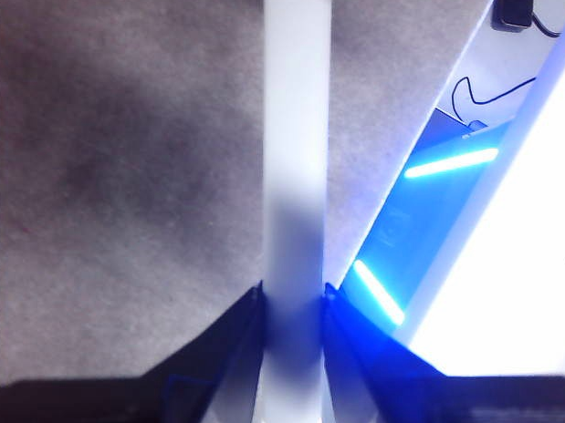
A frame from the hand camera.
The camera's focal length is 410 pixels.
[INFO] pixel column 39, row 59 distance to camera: 193 mm
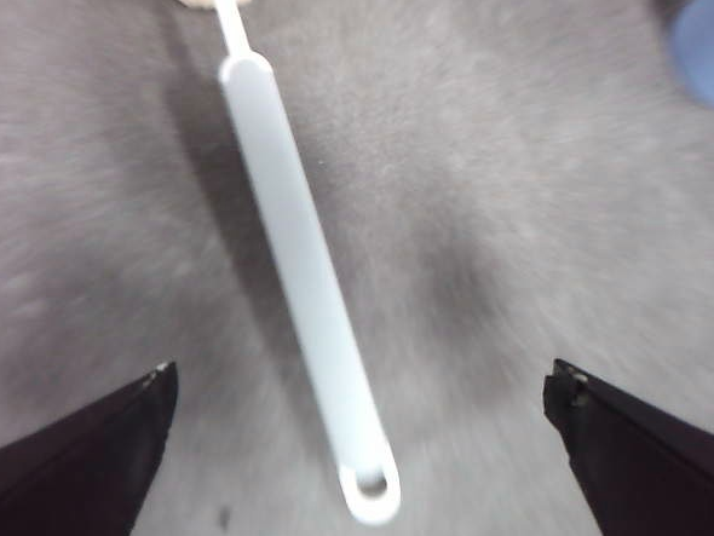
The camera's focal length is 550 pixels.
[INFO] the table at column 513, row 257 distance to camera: 226 mm
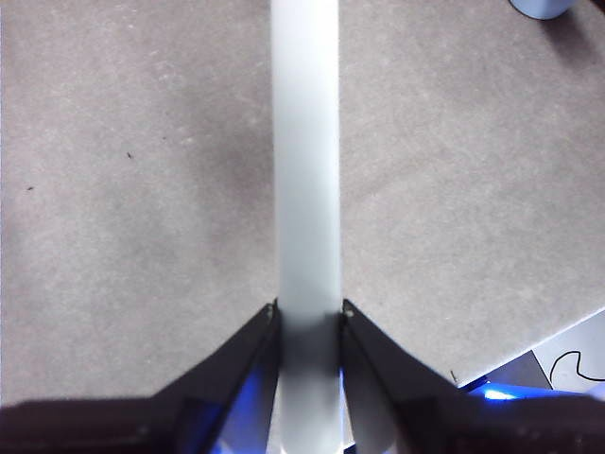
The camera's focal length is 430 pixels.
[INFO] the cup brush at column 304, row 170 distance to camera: 116 mm
